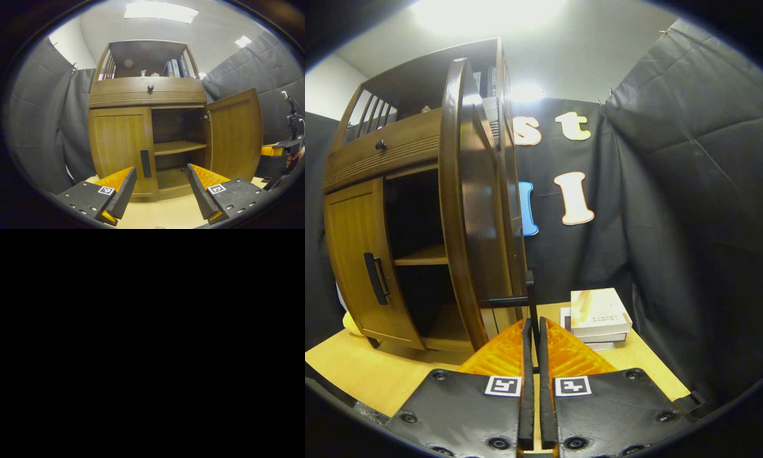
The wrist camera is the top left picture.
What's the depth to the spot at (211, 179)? around 7.2 cm
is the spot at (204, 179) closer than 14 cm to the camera yes
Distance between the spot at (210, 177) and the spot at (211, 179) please around 0.5 cm
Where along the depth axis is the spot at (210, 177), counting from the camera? around 7.7 cm
